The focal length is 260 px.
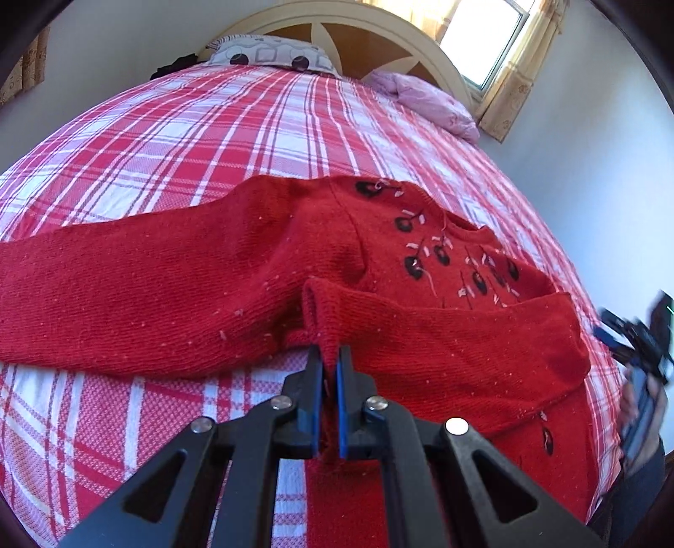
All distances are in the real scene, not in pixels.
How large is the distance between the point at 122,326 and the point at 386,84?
4.521 feet

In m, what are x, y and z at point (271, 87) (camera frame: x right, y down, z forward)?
(-0.155, -0.535, 0.527)

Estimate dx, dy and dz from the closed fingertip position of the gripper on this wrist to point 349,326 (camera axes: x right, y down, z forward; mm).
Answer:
(10, -15, 0)

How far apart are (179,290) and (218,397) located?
66mm

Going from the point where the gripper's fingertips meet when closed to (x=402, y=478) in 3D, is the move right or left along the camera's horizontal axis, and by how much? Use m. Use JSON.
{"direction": "right", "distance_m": 0.017}

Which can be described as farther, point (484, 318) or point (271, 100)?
point (271, 100)

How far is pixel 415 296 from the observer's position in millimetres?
193

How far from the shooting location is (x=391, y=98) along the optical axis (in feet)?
3.043

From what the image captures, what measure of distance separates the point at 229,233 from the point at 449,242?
22.8cm

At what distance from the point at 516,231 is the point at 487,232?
0.689 ft

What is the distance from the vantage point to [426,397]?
0.452ft

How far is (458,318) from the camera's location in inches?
7.08

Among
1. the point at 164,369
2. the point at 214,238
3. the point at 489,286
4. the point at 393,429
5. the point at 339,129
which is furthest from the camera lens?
the point at 339,129

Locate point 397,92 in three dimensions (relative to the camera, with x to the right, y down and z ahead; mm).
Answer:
(316, -911, 919)

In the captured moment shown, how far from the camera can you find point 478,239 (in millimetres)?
293

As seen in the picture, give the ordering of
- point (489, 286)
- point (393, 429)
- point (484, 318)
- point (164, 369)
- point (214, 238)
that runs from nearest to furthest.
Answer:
point (393, 429) < point (164, 369) < point (214, 238) < point (484, 318) < point (489, 286)

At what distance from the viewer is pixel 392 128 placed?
0.552 m

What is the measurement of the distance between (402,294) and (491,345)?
0.290ft

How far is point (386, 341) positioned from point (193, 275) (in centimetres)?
12.3

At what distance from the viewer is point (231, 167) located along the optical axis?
231mm

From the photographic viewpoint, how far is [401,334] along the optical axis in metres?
0.152

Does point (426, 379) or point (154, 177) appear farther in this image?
point (154, 177)

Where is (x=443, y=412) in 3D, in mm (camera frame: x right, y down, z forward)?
(70, 77, 134)

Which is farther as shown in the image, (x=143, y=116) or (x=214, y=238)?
(x=143, y=116)

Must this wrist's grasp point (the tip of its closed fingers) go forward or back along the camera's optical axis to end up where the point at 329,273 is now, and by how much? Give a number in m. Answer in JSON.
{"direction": "forward", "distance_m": 0.031}

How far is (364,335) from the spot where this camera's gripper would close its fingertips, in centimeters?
2.2

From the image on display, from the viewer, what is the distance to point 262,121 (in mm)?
320
